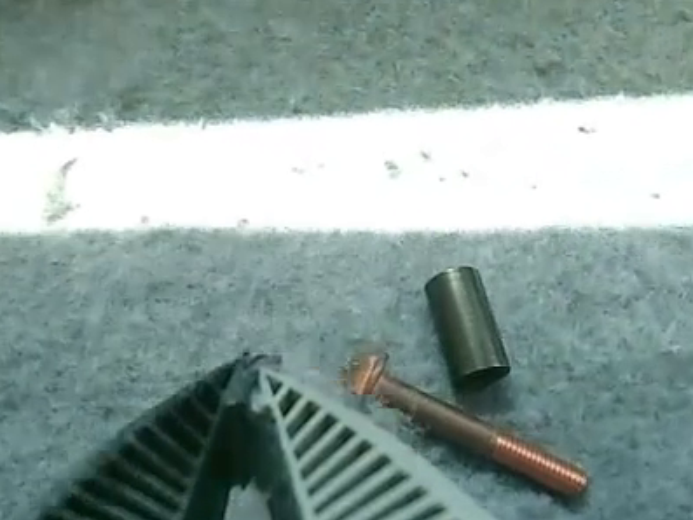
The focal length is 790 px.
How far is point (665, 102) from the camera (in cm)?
29.2
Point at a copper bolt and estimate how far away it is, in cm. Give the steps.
Location: (363, 376)
Opposite edges: (349, 363), (586, 481)
Size in pixels = sqrt((586 - 349)**2 + (481 - 363)**2) = 265 px
True size ~ 7.4 cm
Distance from the camera = focal length * true size / size in pixels = 790 * 7.4 / 265 = 22.1 cm
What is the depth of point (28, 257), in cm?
26.8
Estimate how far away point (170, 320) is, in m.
0.255
